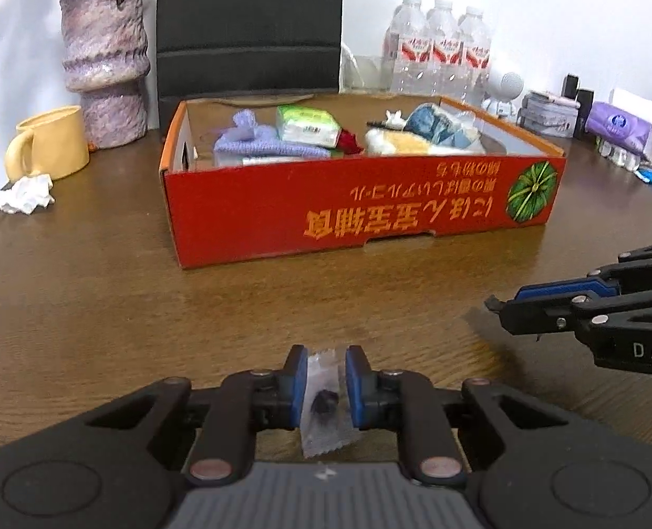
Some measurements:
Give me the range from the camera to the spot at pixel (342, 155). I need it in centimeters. 36.2 cm.
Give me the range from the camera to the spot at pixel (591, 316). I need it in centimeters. 14.1 cm.
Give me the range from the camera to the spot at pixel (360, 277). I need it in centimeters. 25.4 cm.
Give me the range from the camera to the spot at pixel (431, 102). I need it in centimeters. 46.6 cm.
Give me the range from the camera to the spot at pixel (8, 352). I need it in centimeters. 17.7 cm.
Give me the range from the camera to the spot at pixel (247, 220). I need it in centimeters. 24.4 cm.
